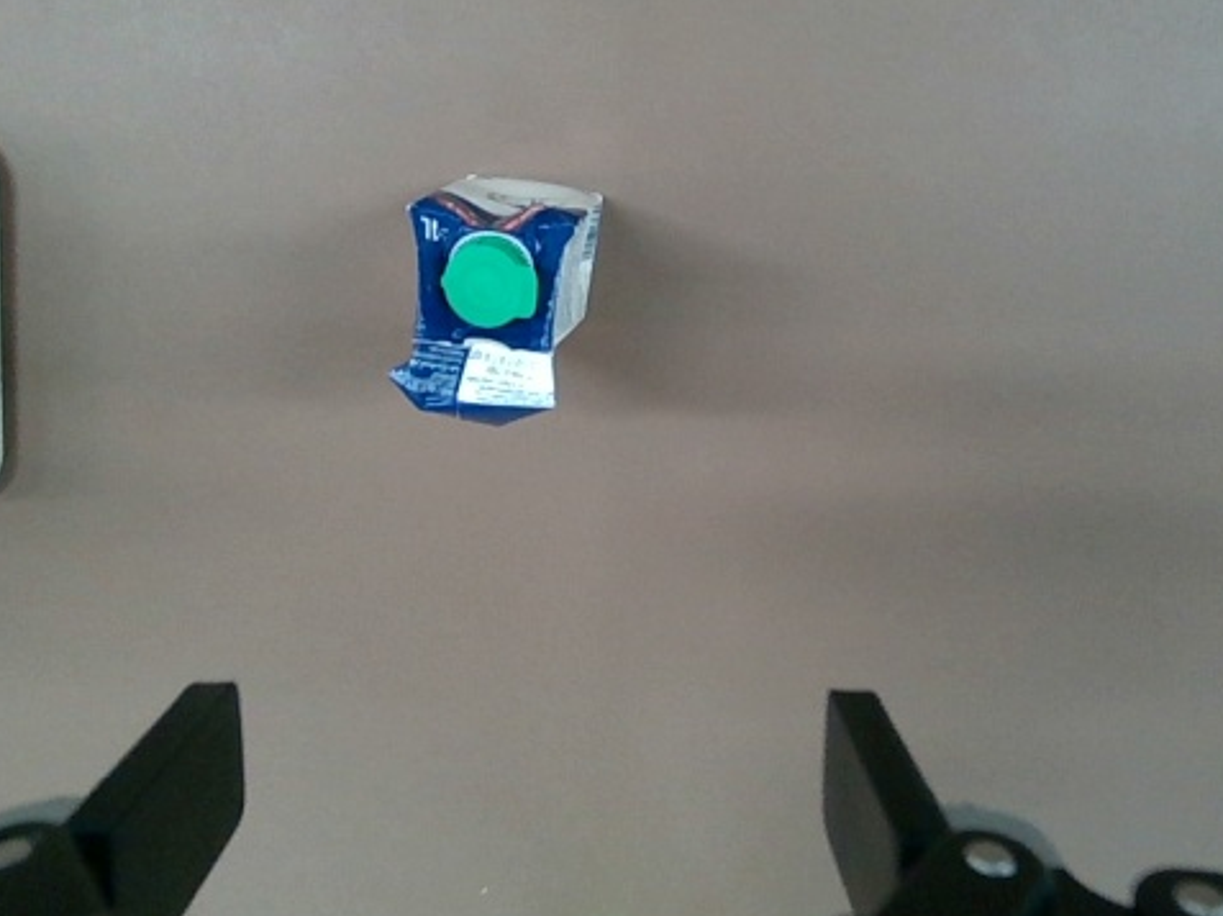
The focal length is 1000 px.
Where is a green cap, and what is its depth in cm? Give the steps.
Location: (490, 283)
Opposite edges: (473, 233), (503, 323)
Span in pixels = √((503 - 473)² + (323 - 233)²) = 95 px
True span ≈ 3.4 cm
Distance = focal length · true span / span in pixels = 1000 · 3.4 / 95 = 35.8 cm
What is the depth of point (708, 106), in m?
0.529
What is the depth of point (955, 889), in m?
0.100
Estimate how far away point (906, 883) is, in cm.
10.3
